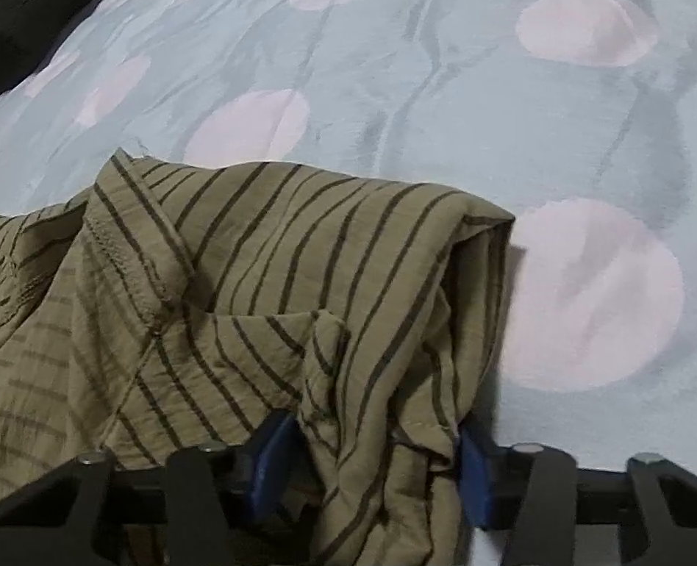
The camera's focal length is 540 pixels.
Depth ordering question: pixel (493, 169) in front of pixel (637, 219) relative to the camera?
No.
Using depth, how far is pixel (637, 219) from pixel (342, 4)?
The distance is about 23.8 centimeters.
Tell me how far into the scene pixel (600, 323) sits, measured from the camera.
It's about 15.6 centimeters away.
